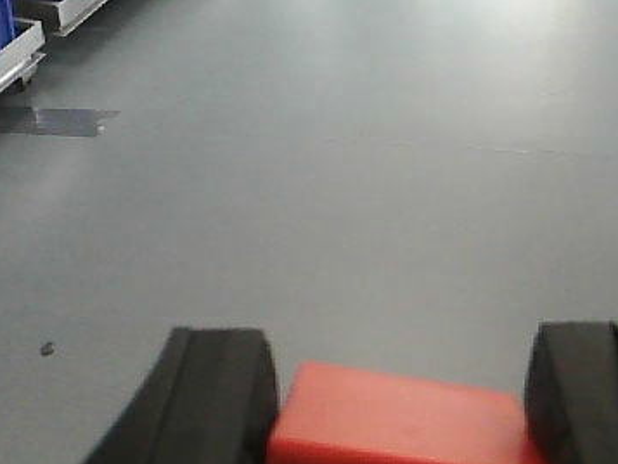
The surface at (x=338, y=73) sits 2.40 metres from the camera.
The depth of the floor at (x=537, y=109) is 2.08 metres.
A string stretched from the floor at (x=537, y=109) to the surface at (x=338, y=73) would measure 0.60 metres.
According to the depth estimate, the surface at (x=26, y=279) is 1.88 metres from the camera.
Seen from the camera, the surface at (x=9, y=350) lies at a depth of 1.71 metres.
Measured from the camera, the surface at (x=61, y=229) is 2.00 metres away.
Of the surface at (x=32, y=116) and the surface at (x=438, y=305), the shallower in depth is the surface at (x=438, y=305).
